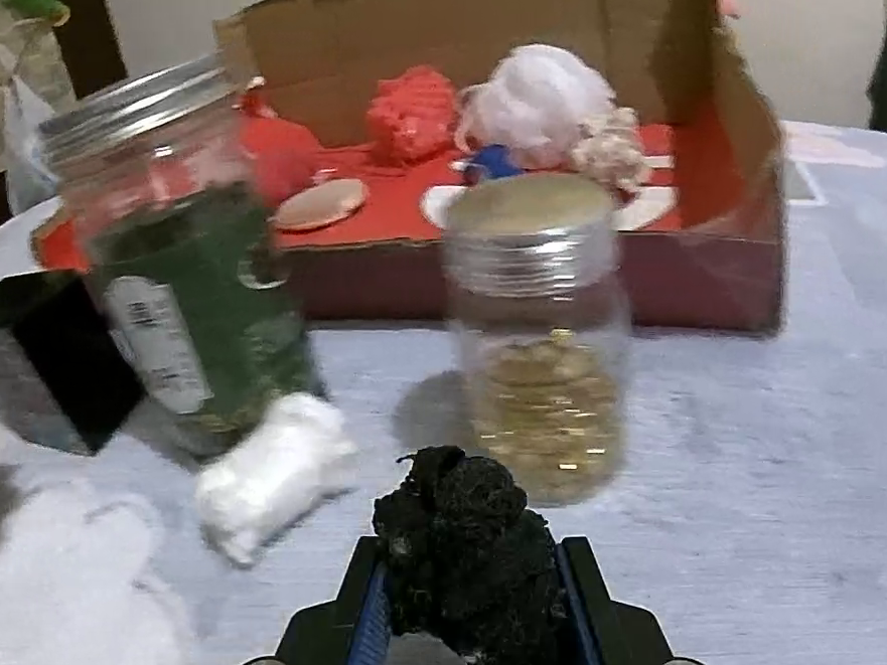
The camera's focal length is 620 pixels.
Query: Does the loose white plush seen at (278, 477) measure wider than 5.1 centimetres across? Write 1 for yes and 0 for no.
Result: 0
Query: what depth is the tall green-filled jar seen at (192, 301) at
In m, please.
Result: 0.152 metres
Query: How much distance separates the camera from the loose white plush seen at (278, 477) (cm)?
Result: 16.3 centimetres
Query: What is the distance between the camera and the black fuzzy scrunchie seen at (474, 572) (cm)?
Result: 10.3 centimetres
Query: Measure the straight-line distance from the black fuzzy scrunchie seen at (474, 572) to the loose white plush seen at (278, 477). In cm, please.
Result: 8.0 centimetres
